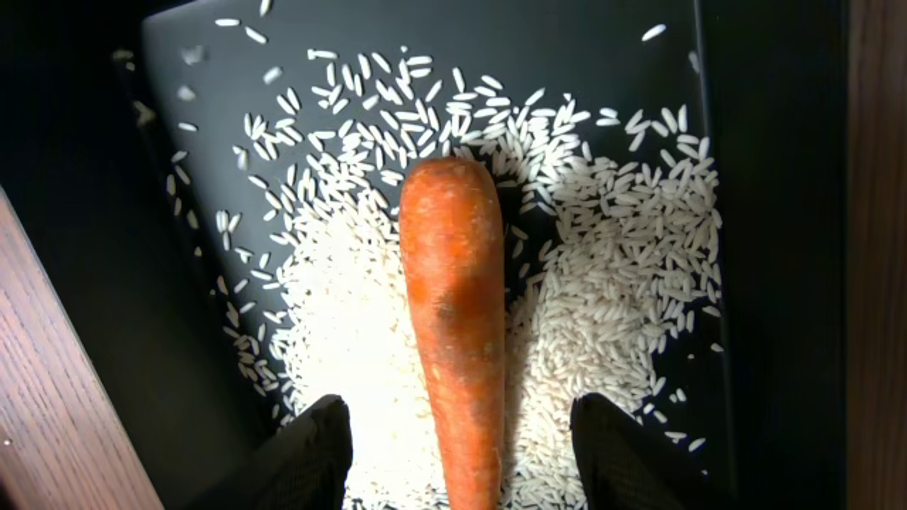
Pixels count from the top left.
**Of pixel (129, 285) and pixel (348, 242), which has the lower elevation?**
It's pixel (348, 242).

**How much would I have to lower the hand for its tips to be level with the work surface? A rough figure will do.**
The drop is 58 mm.

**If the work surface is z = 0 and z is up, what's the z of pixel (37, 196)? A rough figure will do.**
It's 37 mm up.

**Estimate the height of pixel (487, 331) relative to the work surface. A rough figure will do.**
Its height is 21 mm.

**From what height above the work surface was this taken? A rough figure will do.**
It's 138 mm up.

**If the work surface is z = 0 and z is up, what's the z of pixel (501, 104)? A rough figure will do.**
It's 0 mm up.

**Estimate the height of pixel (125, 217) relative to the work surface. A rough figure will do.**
Its height is 17 mm.

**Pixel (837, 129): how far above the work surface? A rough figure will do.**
Its height is 32 mm.

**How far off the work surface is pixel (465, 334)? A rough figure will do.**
Its height is 24 mm.

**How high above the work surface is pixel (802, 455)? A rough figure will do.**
It's 20 mm up.

